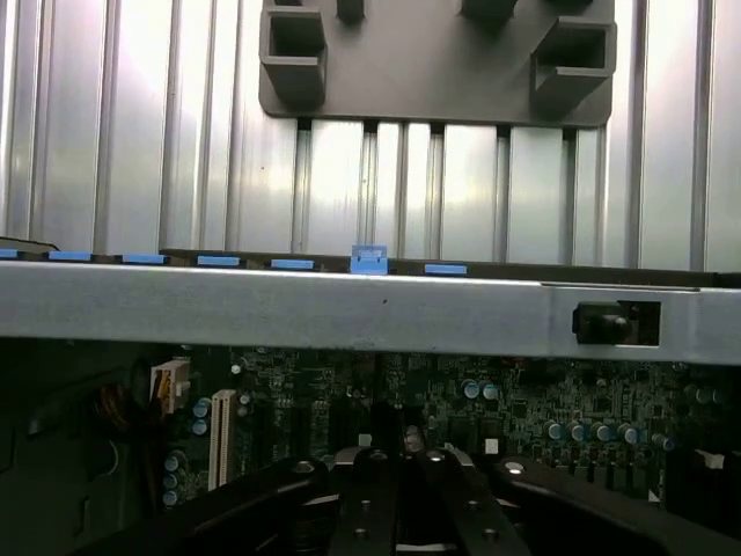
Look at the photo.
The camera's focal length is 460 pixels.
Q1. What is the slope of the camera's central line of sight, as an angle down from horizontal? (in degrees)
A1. roughly 88 deg

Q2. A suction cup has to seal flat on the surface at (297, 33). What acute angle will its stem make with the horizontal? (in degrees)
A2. roughly 7 deg

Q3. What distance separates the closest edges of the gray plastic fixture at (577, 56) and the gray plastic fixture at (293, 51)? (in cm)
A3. roughly 11.6 centimetres

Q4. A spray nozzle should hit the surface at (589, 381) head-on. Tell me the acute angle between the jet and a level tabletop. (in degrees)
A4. roughly 88 deg

